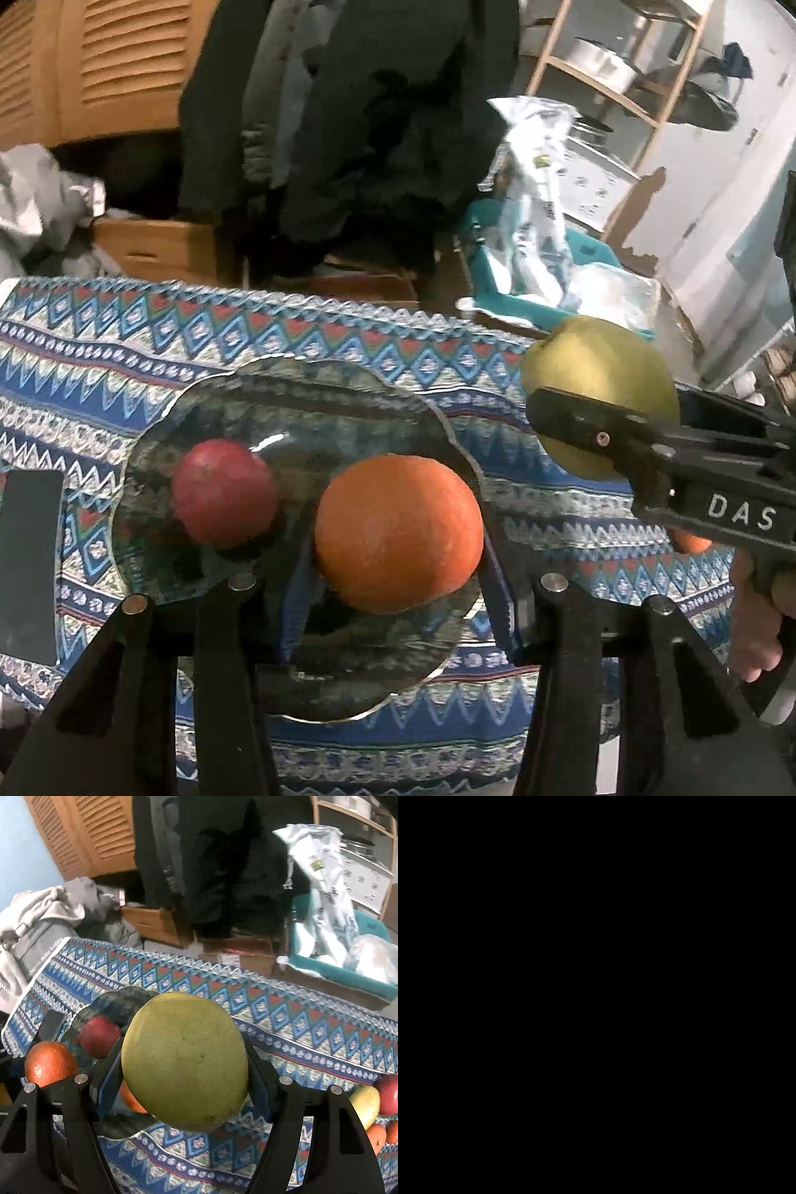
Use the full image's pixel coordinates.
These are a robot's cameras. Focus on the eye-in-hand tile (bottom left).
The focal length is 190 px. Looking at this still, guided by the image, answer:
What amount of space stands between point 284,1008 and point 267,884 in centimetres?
34.4

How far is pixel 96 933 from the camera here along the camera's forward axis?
736 mm

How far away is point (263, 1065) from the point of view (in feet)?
0.287

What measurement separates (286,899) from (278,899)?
0.088 feet

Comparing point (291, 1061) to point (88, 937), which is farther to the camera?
point (88, 937)

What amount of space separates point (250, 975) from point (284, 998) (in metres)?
0.067

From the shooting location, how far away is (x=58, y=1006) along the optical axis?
36.5 cm

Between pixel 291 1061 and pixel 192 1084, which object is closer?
pixel 192 1084

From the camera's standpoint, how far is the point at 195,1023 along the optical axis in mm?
91

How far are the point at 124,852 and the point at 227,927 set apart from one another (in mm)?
522

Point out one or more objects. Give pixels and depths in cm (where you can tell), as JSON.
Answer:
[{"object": "teal bin", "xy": [344, 977], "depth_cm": 32.7}, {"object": "red apple", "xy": [391, 1094]}, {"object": "yellow fruit", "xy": [365, 1103]}, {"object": "big yellow-green mango", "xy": [187, 1060], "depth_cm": 8.2}]

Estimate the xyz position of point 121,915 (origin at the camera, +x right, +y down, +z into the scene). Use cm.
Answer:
(-39.3, -41.0, 84.9)

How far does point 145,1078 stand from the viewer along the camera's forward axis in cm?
8.1

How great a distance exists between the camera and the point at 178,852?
0.369 m

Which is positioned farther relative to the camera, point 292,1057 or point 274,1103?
point 292,1057

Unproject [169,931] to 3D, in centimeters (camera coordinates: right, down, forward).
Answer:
(-12.6, -28.3, 80.6)

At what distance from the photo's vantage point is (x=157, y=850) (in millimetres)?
399

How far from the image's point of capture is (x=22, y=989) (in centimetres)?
38.3
